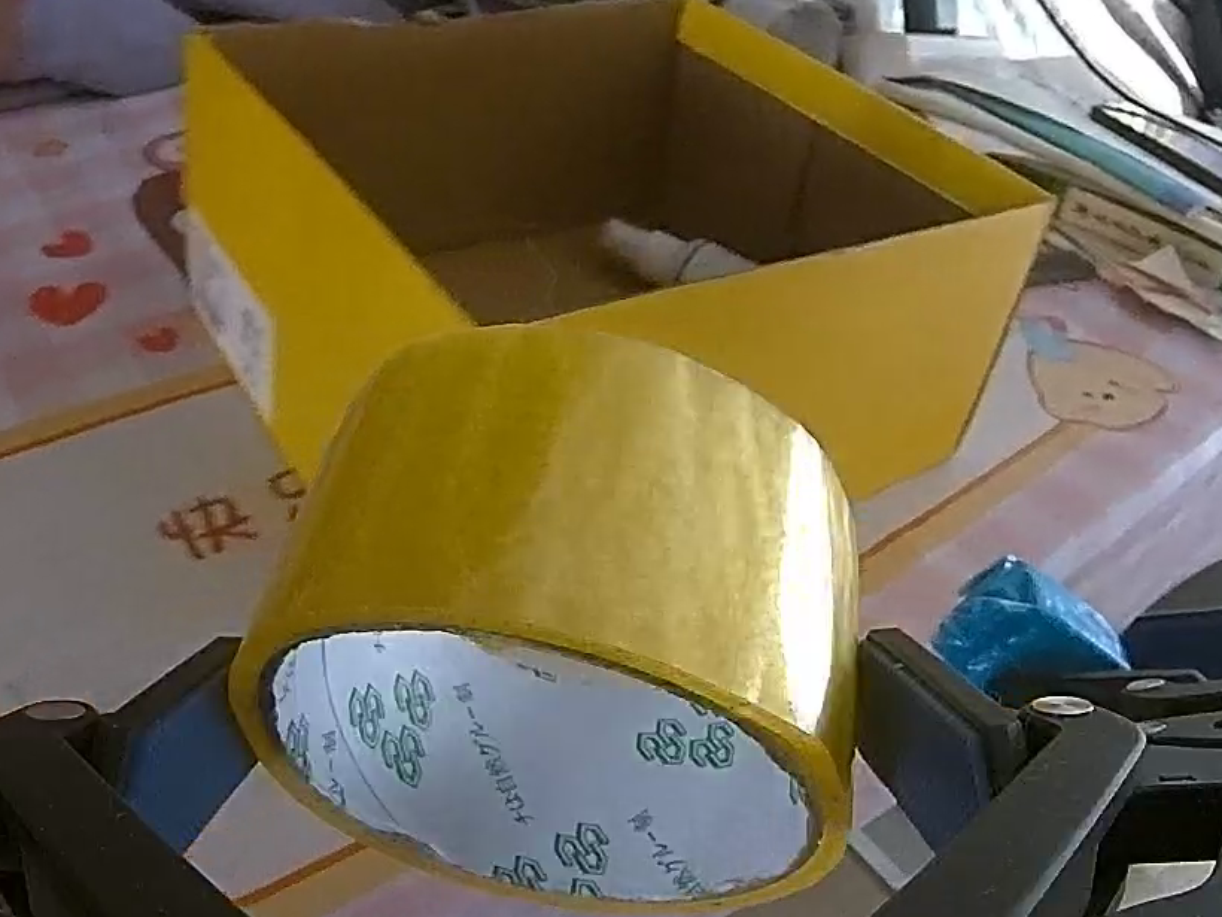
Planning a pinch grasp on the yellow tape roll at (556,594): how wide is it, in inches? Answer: 2.6 inches or so.
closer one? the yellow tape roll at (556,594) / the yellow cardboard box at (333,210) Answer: The closer one is the yellow tape roll.
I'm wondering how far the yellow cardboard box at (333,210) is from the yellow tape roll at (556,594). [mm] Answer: It's about 213 millimetres.
